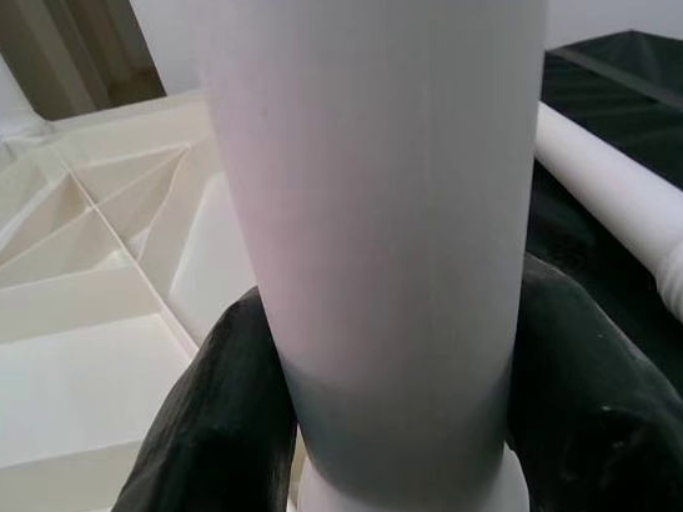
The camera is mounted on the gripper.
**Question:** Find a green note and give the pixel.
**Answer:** I can't spot any green note.

